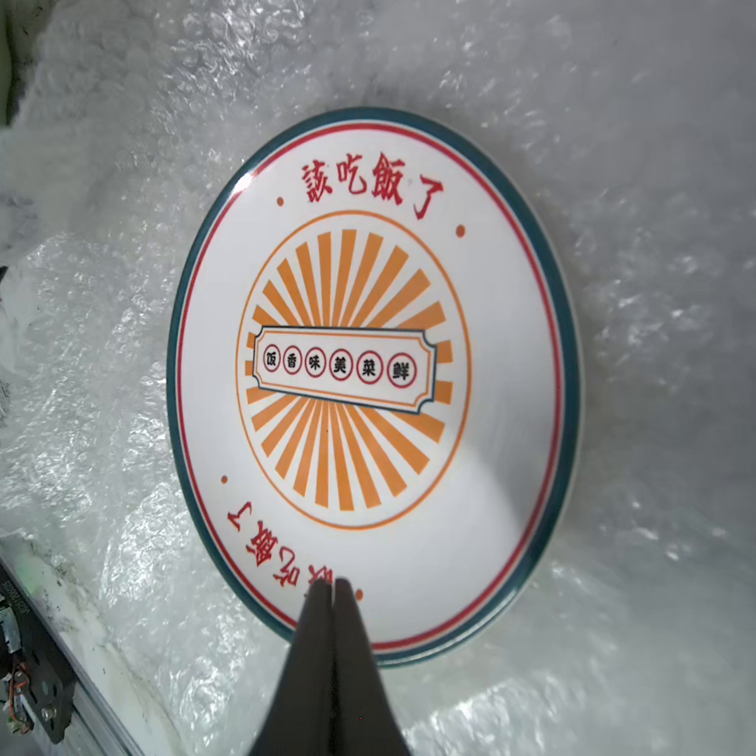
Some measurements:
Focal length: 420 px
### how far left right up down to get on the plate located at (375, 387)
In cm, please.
right 1.4 cm, up 1.2 cm

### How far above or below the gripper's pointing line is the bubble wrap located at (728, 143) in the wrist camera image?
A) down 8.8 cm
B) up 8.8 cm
B

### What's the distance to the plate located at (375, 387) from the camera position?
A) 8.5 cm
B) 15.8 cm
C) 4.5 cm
B

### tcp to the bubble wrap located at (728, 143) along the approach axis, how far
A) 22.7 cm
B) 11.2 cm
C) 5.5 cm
C

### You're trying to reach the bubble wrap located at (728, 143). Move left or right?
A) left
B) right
B

